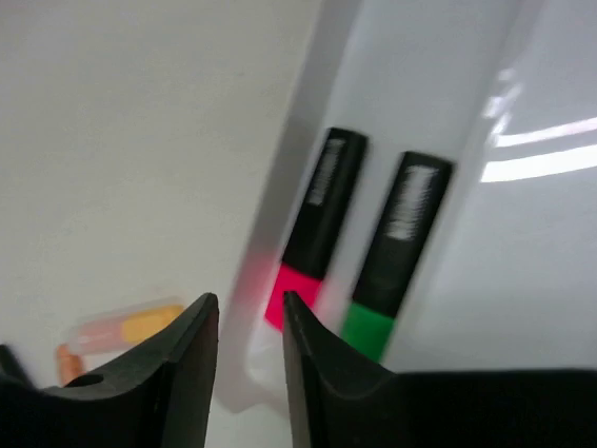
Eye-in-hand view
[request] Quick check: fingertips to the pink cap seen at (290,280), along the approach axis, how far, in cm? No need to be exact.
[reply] 4 cm.
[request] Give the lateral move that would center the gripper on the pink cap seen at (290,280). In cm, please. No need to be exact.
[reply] For the pink cap seen at (290,280): 2 cm to the right.
